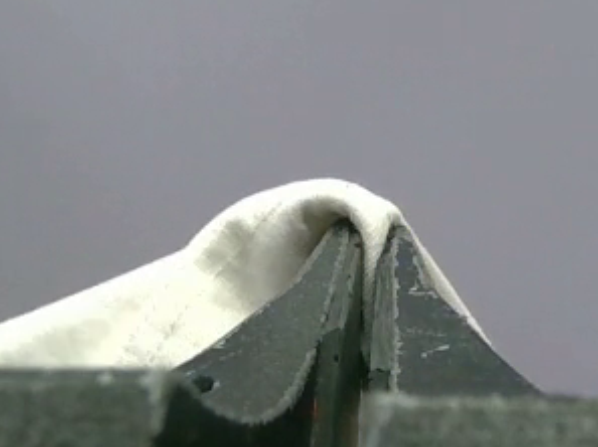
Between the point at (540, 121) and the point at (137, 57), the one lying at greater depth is the point at (540, 121).
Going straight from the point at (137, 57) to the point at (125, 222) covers 161 mm.
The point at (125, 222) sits 796 mm from the camera.
